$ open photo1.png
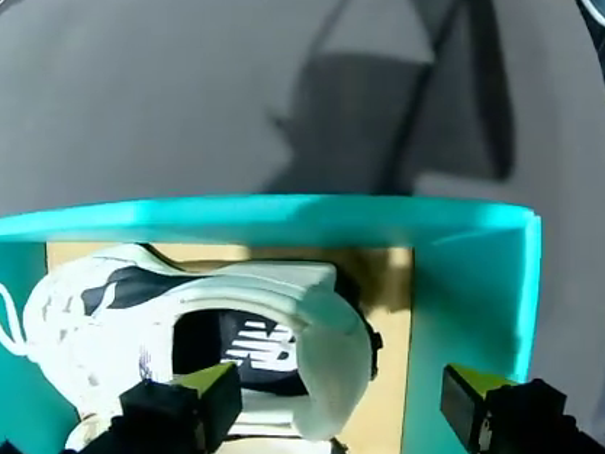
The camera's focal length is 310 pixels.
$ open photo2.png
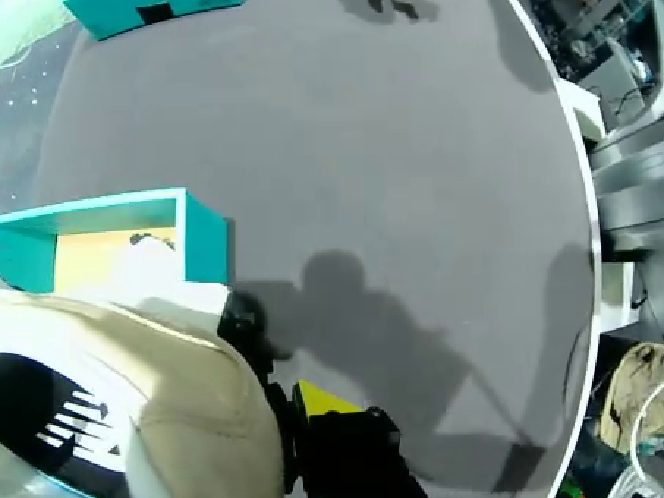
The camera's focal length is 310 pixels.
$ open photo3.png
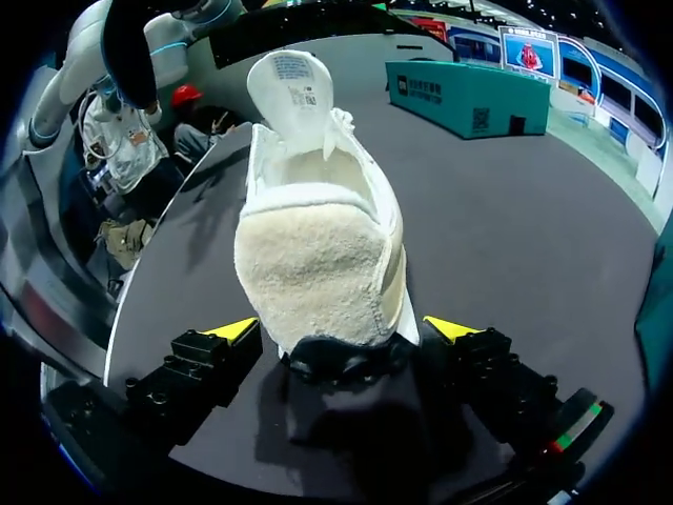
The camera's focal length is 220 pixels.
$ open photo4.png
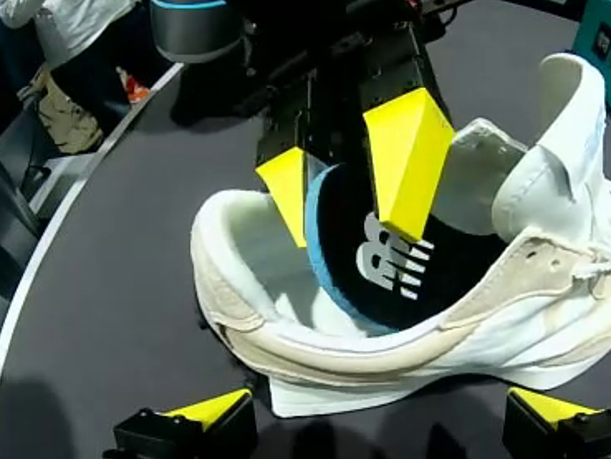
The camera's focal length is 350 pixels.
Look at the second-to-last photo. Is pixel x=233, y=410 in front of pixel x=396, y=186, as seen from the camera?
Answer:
yes
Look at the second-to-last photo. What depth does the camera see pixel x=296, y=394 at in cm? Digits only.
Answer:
12.1
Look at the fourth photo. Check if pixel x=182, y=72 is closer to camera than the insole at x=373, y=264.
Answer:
no
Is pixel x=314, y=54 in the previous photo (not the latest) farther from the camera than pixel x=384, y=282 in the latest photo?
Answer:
yes
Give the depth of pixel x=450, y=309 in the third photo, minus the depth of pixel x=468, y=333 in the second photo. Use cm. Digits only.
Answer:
-23.8
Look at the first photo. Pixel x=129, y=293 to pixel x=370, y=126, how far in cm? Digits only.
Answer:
20.2
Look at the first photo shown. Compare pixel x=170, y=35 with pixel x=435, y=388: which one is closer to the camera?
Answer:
pixel x=435, y=388
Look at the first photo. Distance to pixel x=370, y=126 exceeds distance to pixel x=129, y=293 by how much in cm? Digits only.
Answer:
8.0
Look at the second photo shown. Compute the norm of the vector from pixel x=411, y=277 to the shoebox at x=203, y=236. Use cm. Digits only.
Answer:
24.7
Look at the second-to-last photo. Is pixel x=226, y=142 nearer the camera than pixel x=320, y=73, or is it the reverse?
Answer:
pixel x=320, y=73
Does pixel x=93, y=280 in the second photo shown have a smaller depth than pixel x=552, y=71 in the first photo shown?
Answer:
no
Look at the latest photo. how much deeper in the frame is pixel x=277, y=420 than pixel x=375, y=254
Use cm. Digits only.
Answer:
6.4
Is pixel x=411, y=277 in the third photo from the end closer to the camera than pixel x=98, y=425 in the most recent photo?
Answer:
no
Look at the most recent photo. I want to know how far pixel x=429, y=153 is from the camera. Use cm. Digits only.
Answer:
9.5
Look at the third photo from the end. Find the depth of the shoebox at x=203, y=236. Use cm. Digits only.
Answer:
27.7
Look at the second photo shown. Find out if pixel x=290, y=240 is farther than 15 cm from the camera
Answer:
yes
